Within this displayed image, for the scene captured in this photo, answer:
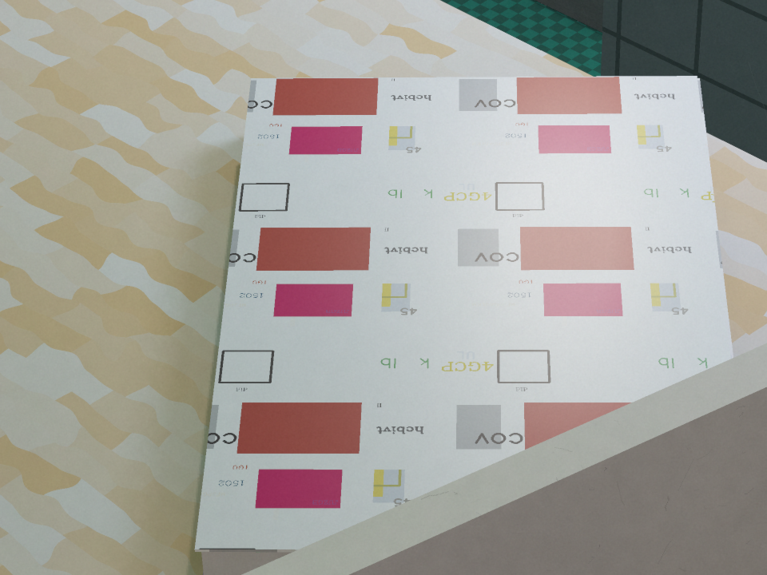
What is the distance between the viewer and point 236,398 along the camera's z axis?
29.41 inches

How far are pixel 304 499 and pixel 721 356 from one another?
139 mm

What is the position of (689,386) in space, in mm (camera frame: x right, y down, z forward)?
(74, 24, 599)

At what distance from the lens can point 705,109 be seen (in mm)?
1359

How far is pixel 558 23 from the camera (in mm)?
2145

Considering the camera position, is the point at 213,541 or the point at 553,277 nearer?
the point at 213,541

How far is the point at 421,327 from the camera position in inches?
30.31

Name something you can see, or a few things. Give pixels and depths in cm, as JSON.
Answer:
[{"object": "book", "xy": [447, 287], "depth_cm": 78.4}]

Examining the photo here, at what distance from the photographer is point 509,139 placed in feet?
2.768

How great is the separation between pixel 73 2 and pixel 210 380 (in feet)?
0.749

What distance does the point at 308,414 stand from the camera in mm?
740

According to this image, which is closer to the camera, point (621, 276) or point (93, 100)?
point (621, 276)

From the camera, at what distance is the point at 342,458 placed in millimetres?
726

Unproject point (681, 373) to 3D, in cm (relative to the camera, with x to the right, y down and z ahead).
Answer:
(9.0, 2.6, 75.0)

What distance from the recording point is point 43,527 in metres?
0.737

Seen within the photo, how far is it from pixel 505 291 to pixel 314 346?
0.064 meters

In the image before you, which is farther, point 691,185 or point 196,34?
point 196,34

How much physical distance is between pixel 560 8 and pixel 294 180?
53.07 inches
